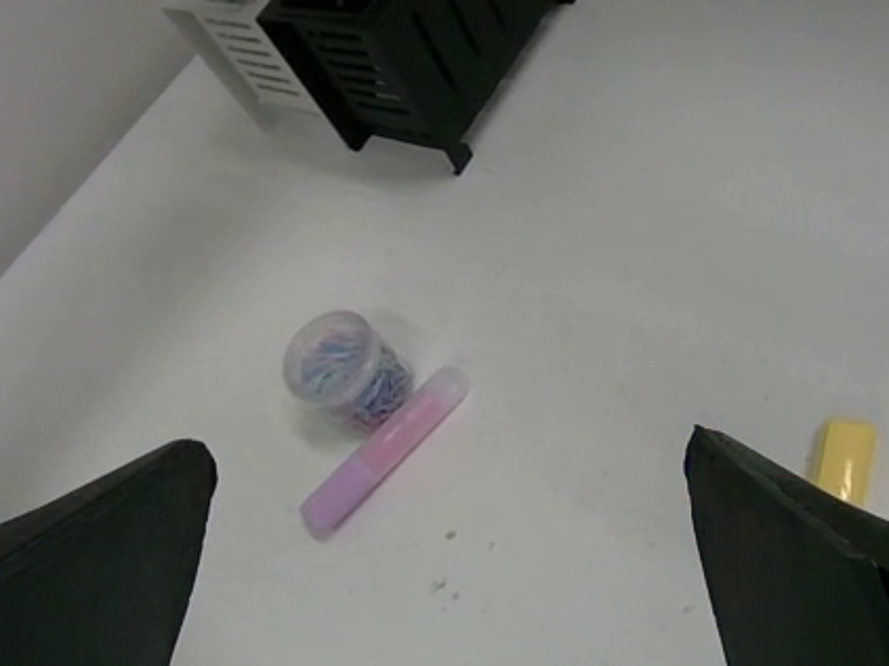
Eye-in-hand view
**Is the separation between the purple marker at pixel (362, 471) and the tool tip below 6 inches? Answer in JSON.**
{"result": false}

**How much lateral travel brings the tool tip in line with the yellow marker at pixel (843, 461)? (in inches) Answer in JSON. Count left as positive.**
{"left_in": -7}

**How far must I push the gripper forward so the fingertips line up with the yellow marker at pixel (843, 461)? (in inches) Answer in JSON.**
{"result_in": 5}

